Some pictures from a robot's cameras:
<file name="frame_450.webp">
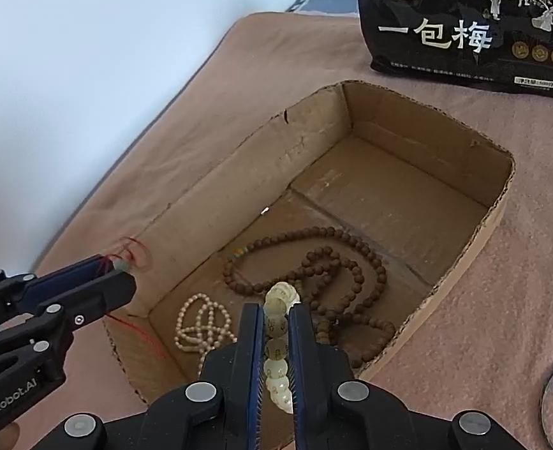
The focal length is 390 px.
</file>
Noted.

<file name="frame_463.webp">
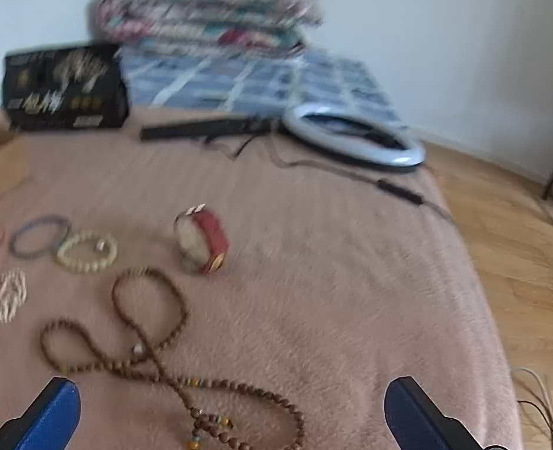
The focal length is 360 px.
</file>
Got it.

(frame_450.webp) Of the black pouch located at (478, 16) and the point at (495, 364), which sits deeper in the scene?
black pouch located at (478, 16)
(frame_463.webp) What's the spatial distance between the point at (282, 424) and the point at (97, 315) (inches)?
6.6
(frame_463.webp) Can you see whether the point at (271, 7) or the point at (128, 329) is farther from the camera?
point at (271, 7)
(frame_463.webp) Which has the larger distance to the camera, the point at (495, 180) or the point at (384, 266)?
point at (495, 180)
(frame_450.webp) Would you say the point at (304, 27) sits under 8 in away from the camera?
No.
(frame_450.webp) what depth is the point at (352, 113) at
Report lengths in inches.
12.9
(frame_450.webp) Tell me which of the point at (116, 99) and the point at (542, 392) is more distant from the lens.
point at (116, 99)
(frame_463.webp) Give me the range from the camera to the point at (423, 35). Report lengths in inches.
55.2
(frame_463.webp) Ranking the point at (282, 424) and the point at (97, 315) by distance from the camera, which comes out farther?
point at (97, 315)
